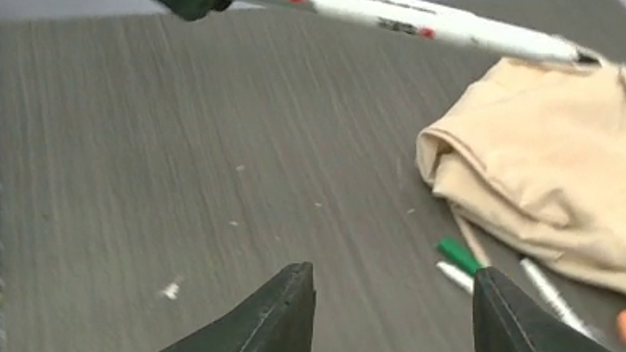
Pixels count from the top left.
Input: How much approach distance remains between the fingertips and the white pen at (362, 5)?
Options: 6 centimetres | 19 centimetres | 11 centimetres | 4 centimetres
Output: 6 centimetres
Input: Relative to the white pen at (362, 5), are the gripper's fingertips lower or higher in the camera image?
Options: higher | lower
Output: lower
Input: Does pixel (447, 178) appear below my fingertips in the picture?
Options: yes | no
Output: no
